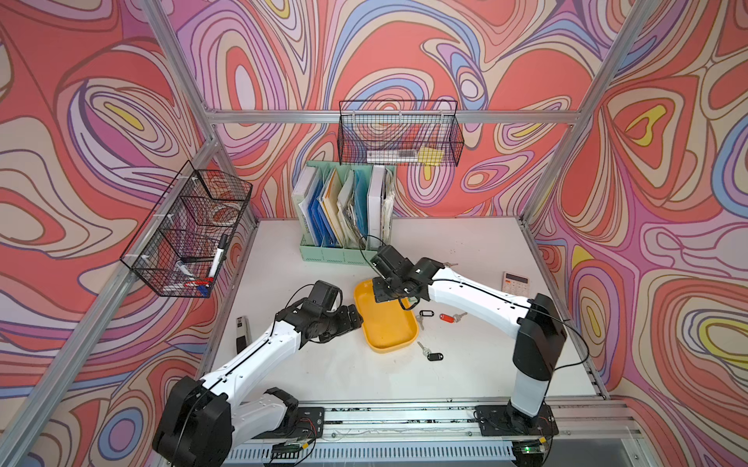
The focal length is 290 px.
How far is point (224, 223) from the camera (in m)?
0.835
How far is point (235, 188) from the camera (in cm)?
87.8
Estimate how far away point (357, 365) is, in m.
0.852
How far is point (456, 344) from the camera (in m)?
0.891
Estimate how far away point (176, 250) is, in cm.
73.9
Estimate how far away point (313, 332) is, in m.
0.611
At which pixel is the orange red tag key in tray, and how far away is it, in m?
(450, 320), 0.929 m
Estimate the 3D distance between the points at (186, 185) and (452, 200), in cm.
94.0
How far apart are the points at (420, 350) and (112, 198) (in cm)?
85.7
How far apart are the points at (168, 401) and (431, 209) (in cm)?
105.5
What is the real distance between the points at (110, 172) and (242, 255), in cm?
60.0
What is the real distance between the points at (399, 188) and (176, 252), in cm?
78.4
